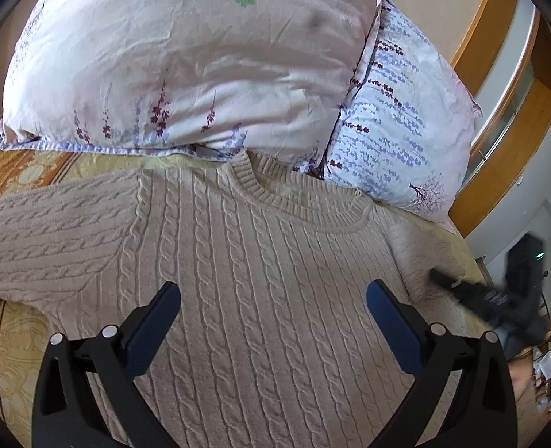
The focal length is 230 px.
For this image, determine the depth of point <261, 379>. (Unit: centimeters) Approximately 12.7 centimeters
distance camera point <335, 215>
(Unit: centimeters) Approximately 28.5 centimeters
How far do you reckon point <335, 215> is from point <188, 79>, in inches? Approximately 9.4 inches
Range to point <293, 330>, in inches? Approximately 6.4 inches
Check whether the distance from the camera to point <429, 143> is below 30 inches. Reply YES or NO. YES
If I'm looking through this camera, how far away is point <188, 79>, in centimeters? Approximately 18.1 centimeters
